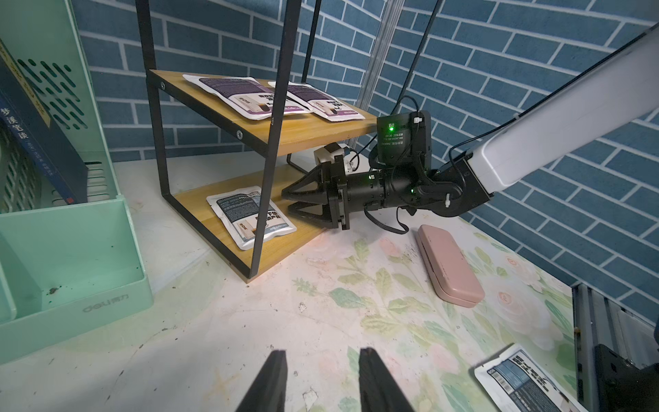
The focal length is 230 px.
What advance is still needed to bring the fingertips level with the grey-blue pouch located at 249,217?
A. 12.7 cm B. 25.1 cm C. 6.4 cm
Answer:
B. 25.1 cm
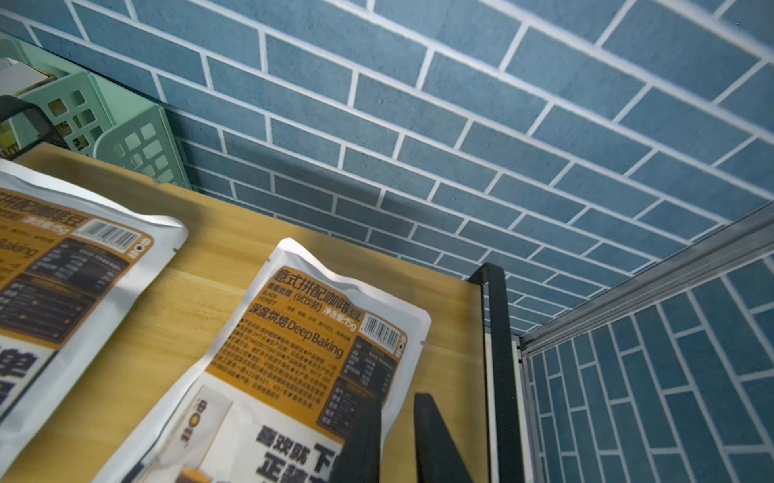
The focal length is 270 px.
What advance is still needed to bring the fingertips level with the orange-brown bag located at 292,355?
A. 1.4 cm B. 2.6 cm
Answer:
B. 2.6 cm
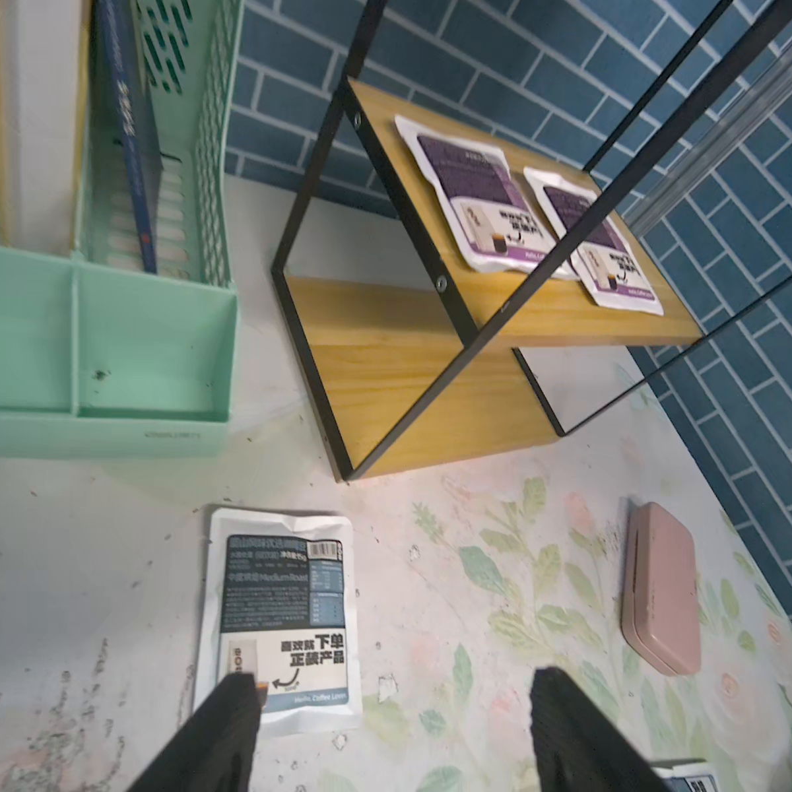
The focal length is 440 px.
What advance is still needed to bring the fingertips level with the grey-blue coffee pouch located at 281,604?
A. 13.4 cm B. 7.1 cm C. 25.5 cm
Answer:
A. 13.4 cm
